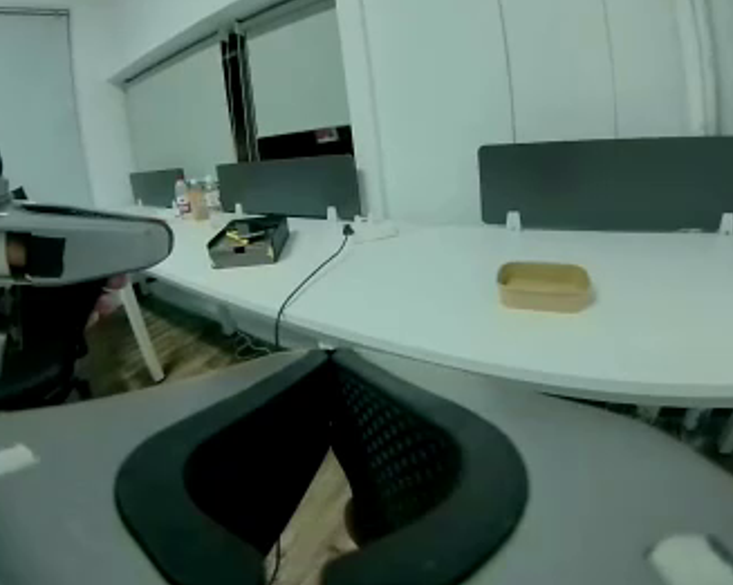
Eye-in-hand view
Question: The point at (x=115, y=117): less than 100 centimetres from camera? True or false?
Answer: false

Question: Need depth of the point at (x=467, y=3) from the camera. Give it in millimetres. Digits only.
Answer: 772

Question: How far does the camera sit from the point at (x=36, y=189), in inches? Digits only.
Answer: 67.2

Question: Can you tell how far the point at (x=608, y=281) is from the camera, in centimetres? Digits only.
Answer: 64.6

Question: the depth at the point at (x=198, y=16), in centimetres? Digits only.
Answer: 121.0

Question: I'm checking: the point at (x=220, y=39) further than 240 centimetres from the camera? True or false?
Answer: false

